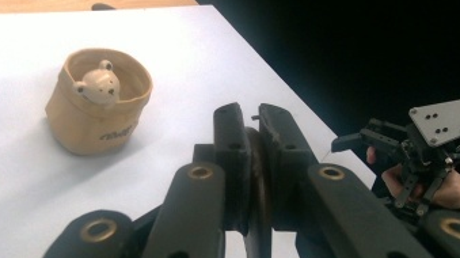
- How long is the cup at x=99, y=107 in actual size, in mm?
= 108
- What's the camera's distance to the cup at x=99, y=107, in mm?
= 242
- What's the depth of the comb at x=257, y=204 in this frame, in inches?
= 3.7
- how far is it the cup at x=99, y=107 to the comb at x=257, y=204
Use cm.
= 19.7
